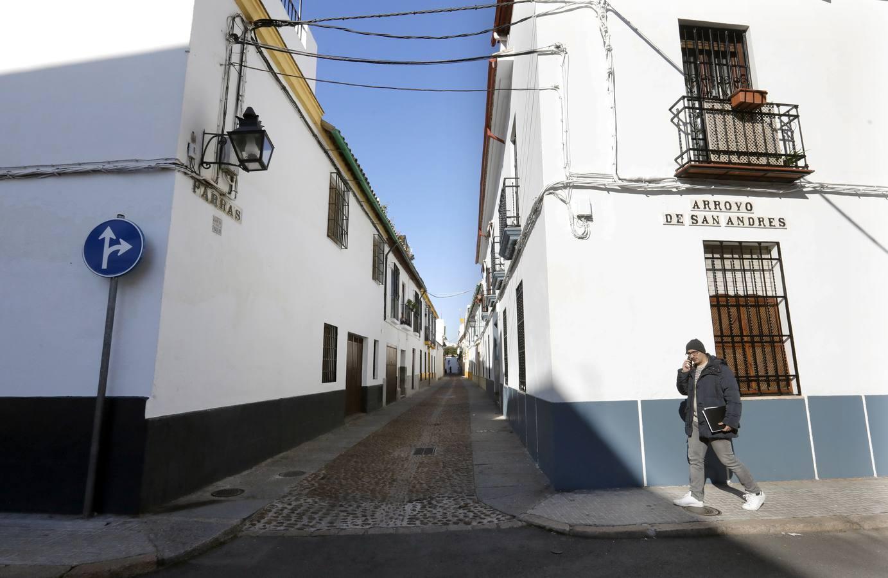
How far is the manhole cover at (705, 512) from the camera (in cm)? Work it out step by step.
Edge pixels: (684, 509), (721, 512)
Actual span: about 34.3 cm
Span in pixels = sqrt((721 - 684)^2 + (512 - 509)^2) = 37 px
Focal length: about 470 px
Distance from the camera = focal length * actual span / span in pixels = 470 * 34.3 / 37 = 435.7 cm
